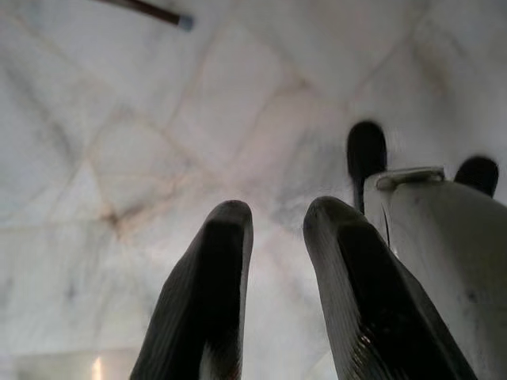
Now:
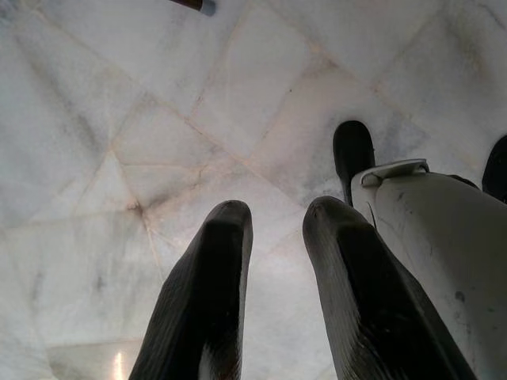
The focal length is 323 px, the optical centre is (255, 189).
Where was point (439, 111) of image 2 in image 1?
[407, 132]
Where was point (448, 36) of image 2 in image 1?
[416, 60]
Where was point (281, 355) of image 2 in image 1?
[252, 367]
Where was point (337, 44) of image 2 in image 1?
[311, 64]
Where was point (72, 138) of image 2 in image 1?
[47, 146]
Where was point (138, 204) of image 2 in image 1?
[112, 214]
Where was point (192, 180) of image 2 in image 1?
[167, 192]
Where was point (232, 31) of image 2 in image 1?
[209, 47]
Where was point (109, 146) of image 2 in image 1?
[84, 155]
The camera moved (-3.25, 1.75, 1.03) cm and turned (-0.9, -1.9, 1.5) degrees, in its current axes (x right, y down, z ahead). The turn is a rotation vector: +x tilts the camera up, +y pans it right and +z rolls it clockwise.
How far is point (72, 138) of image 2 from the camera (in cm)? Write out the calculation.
Same point in image 1: (47, 146)
Lens distortion: small
Corrected for the turn = (47, 146) rotated by (0.9, 1.9, -1.5) degrees = (60, 147)
Shift in x = 60 - 72 = -12 px
Pixels from centre = 60 - 255 = -195 px
Depth = (focal length * move right - pixels from centre * move ahead) / shift = (323 * (-3.25) - (-195) * 1.03) / (-12) = (-1049.75 - (-200.85)) / (-12) = -848.9 / (-12) = 70.7 cm
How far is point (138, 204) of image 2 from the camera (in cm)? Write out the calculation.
Same point in image 1: (112, 214)
Lens distortion: small
Corrected for the turn = (112, 214) rotated by (0.9, 1.9, -1.5) degrees = (125, 212)
Shift in x = 125 - 138 = -13 px
Pixels from centre = 125 - 255 = -130 px
Depth = (focal length * move right - pixels from centre * move ahead) / shift = (323 * (-3.25) - (-130) * 1.03) / (-13) = (-1049.75 - (-133.9)) / (-13) = -915.85 / (-13) = 70.5 cm
